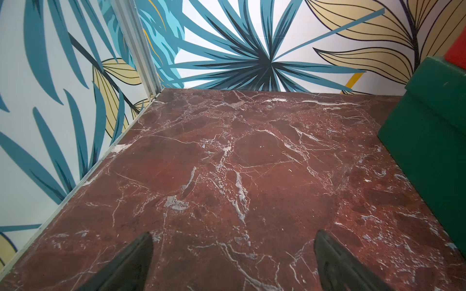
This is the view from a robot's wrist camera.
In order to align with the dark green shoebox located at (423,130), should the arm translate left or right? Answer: Right.
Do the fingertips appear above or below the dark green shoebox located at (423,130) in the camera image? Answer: Below.
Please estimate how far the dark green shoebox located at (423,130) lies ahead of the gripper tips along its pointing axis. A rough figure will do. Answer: 13 centimeters.
